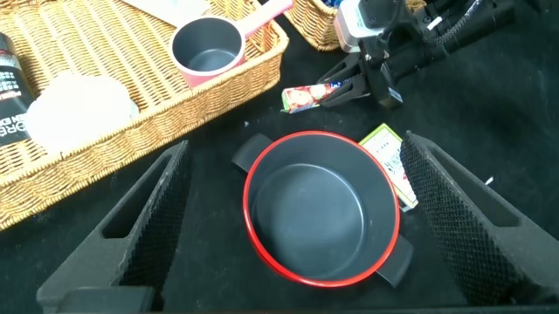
<question>In this picture, how far from the camera is the red pot at x=319, y=209 (inches)? Digits only.</question>
<answer>12.6</answer>
<question>In this picture, how far from the camera is the spot at pixel x=438, y=132 (inches)? Digits only.</question>
<answer>15.3</answer>
<question>In this picture, how far from the camera is the spot at pixel x=437, y=133 (inches)? Digits only.</question>
<answer>15.2</answer>
<question>In this picture, how far from the camera is the spot at pixel x=134, y=215 (inches)? Digits only.</question>
<answer>3.3</answer>
<question>In this picture, how far from the camera is the spot at pixel x=355, y=89 (inches)? Digits only.</question>
<answer>13.3</answer>
<question>In this picture, how far from the camera is the spot at pixel x=286, y=249 (inches)? Digits only.</question>
<answer>11.8</answer>
<question>Tell me the distance from the camera to the spot at pixel x=374, y=117. I need it in inches. Digits only.</question>
<answer>15.2</answer>
<question>Looking at this photo, what's the depth of the spot at pixel x=519, y=235 (inches)? Digits only.</question>
<answer>3.1</answer>
